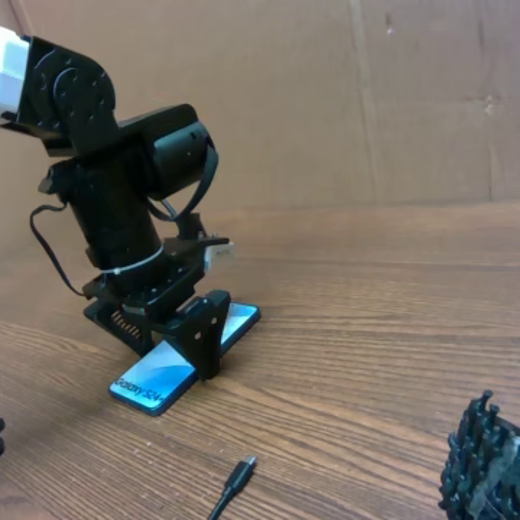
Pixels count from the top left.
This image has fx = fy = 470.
Distance from the fingertips to the phone: thirty-five centimetres.
